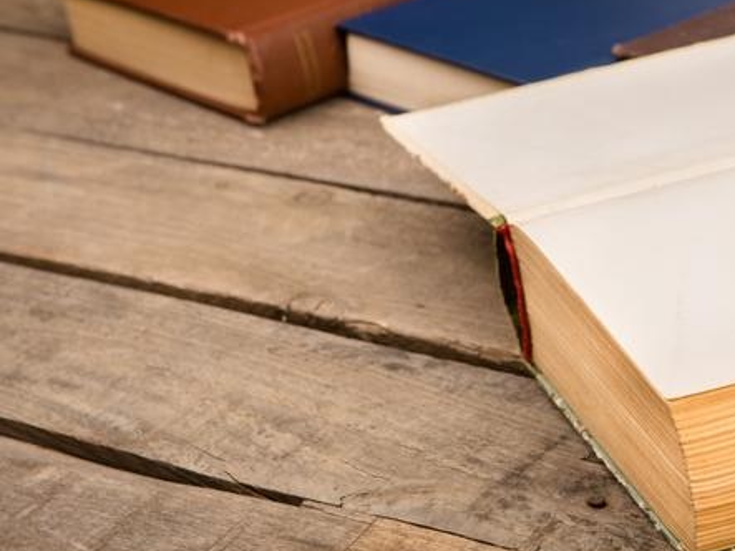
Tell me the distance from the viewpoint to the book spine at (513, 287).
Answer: 72.1 centimeters
